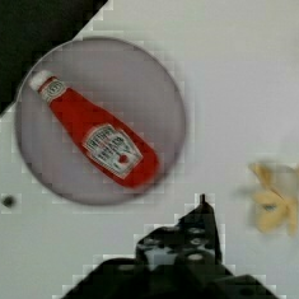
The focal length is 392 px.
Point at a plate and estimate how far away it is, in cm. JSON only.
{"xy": [41, 159], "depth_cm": 56.3}
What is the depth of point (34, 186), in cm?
57.1
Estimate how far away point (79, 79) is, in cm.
56.5
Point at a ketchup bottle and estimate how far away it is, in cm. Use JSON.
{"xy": [94, 141], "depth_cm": 54.7}
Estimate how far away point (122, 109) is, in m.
0.57
